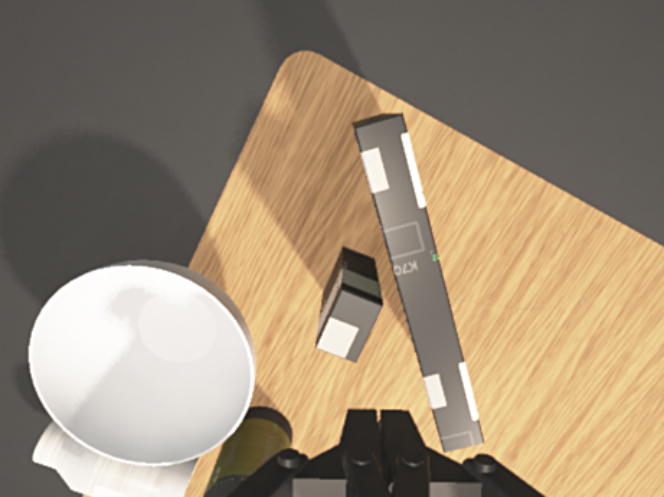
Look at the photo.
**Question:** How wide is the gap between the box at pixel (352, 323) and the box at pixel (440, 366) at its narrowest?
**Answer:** around 0.9 centimeters

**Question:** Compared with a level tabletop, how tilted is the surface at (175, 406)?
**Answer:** around 52°

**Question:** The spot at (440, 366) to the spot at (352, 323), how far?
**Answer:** around 4.8 centimeters

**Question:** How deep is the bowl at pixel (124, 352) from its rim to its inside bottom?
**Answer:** around 5.8 centimeters

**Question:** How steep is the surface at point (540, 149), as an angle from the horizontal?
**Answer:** around 0°

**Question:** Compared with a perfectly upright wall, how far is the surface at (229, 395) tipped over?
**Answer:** around 30°

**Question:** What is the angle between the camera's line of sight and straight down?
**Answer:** around 15°

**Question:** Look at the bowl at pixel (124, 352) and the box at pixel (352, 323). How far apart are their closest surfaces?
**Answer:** around 3.9 centimeters

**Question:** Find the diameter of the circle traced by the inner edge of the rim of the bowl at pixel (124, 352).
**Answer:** around 12.0 centimeters

